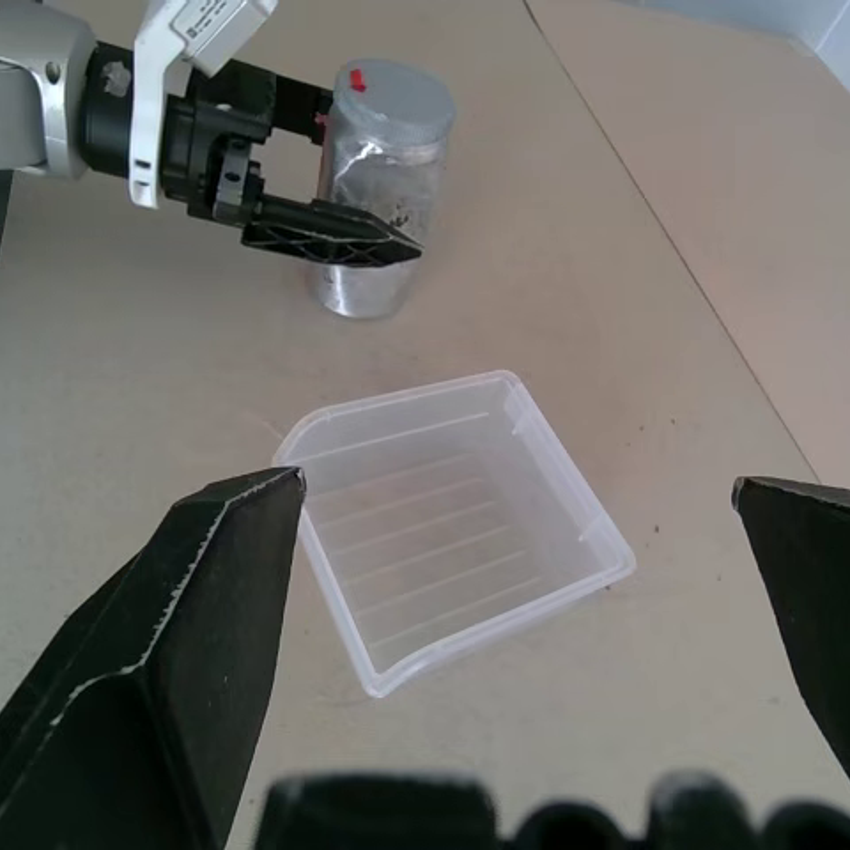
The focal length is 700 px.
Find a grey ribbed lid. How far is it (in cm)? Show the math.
Location: (394, 101)
Edge pixels: (335, 83), (452, 122)
Size in the image = sqrt((452 - 335)^2 + (122 - 83)^2) = 123 px
Physical size: about 5.1 cm
Depth = focal length * physical size / size in the image = 700 * 5.1 / 123 = 29.0 cm
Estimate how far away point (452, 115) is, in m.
0.299
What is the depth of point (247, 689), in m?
0.079
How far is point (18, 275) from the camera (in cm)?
32.8
